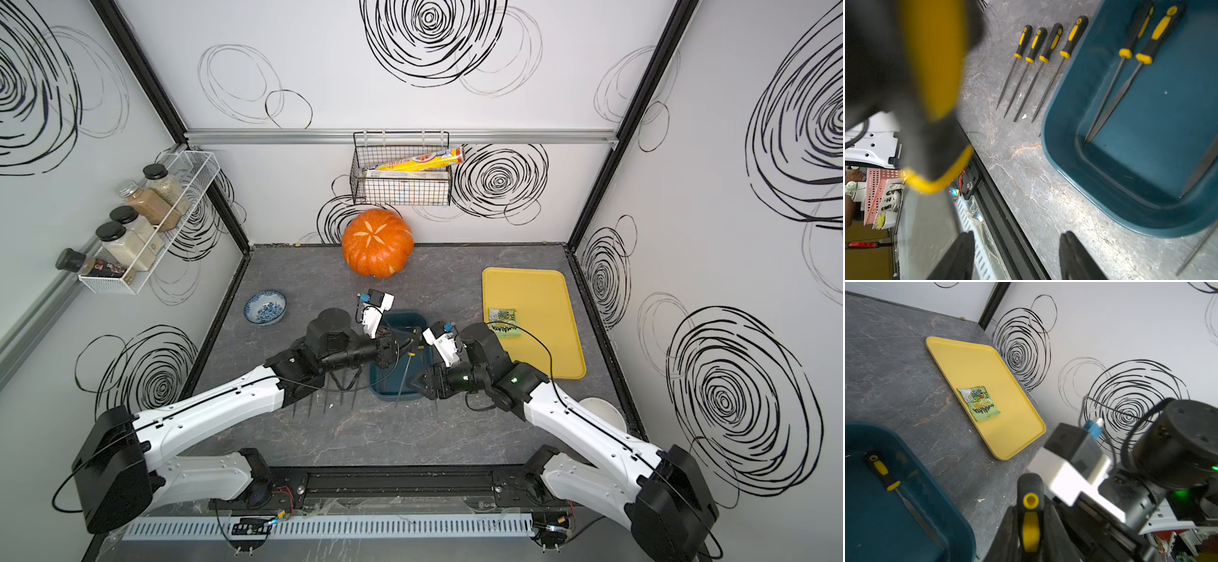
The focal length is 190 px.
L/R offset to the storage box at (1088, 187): 7.0cm right
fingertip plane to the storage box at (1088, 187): 8.3cm
